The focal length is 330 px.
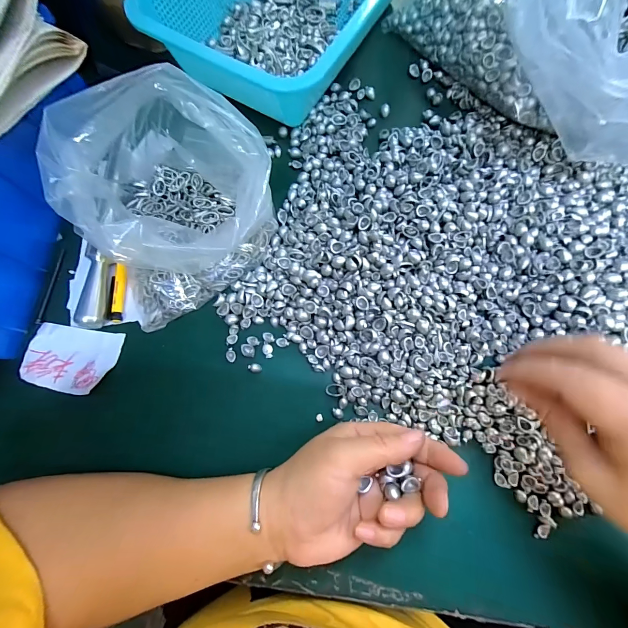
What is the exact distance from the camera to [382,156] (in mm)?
305

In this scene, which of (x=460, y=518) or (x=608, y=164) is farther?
(x=608, y=164)

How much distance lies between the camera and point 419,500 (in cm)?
20.6

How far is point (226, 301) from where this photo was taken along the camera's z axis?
284mm

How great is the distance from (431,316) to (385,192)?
11.9 cm

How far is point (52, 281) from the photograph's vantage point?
297 millimetres

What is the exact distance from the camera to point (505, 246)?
0.28 meters

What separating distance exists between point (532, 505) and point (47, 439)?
1.195 ft

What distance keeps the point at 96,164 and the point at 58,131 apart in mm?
32

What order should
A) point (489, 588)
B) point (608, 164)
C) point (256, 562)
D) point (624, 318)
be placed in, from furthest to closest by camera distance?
point (608, 164), point (624, 318), point (489, 588), point (256, 562)

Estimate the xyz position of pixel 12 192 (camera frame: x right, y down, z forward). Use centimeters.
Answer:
(-23.1, -9.3, 25.4)

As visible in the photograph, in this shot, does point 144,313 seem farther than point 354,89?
No

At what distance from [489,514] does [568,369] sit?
140 mm

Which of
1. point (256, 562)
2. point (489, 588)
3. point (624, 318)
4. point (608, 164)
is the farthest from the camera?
point (608, 164)

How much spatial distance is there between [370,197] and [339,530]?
0.839 ft

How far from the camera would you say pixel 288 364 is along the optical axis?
27.6cm

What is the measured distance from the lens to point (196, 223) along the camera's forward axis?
0.27 metres

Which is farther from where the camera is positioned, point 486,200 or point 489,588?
point 486,200

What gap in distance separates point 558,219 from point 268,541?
326 mm

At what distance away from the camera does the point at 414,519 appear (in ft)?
0.65

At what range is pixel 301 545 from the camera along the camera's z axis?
7.76 inches

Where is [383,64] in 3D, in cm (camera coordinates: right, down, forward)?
(7.4, -26.5, 35.2)

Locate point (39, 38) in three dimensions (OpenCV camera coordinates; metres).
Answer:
(-0.182, -0.183, 0.219)
